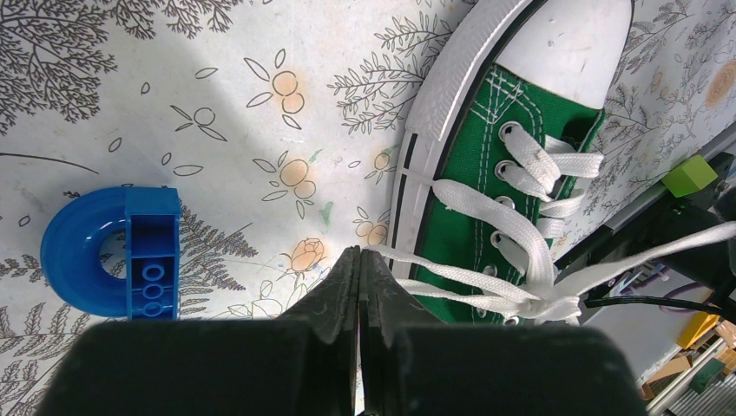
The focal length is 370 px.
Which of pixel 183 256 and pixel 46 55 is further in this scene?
pixel 183 256

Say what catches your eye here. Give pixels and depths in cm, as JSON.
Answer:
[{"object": "blue block", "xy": [113, 251], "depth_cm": 13.7}]

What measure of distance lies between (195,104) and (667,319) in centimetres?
72.9

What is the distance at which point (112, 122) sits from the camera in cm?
11.9

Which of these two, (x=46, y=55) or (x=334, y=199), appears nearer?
(x=46, y=55)

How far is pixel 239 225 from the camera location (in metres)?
0.158

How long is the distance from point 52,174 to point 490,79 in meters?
0.158

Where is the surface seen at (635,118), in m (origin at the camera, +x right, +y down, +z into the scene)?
(0.196, -0.069, 0.272)

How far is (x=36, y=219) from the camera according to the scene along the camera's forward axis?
121mm

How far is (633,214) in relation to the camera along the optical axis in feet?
1.126

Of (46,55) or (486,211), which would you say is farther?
(486,211)

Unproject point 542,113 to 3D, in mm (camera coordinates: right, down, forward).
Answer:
(72, -41, 155)

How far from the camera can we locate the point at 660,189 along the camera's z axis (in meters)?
0.352

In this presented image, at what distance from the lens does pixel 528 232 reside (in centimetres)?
15.5

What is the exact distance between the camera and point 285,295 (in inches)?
7.41

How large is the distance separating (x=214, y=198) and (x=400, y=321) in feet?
0.330

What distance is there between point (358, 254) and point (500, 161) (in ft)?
0.255

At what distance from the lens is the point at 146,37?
0.373ft
